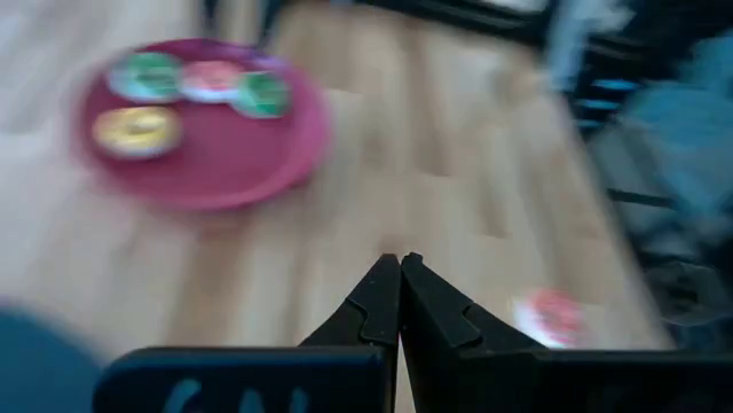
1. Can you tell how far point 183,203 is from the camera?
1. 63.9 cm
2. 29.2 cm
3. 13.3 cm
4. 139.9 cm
2
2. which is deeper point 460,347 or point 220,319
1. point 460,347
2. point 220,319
2
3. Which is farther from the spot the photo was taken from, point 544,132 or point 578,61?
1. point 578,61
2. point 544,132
1
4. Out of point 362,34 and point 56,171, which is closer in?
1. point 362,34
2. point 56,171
2
